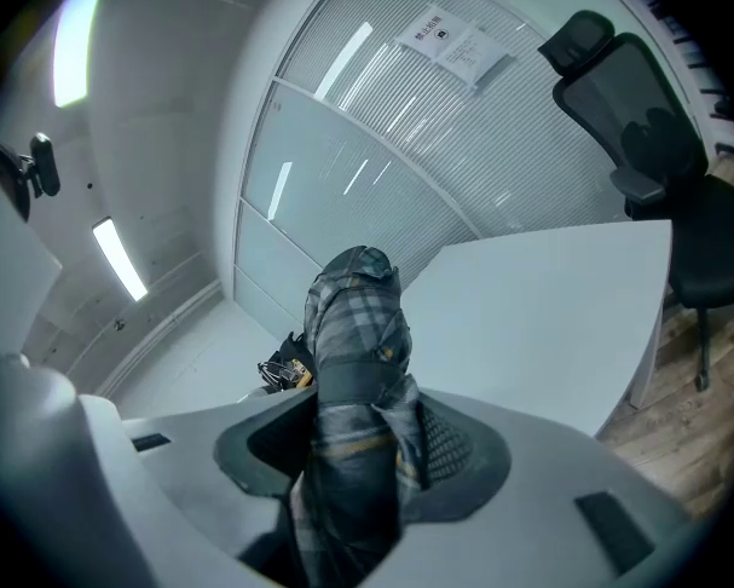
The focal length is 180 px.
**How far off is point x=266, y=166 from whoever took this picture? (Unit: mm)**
1136 mm

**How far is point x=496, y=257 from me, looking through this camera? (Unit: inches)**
20.5 in

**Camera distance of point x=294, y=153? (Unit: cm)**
101.7 cm

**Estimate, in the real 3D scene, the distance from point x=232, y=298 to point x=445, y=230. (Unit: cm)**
307.8 cm

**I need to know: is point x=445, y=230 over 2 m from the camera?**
no

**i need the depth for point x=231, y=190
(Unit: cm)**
134.3 cm

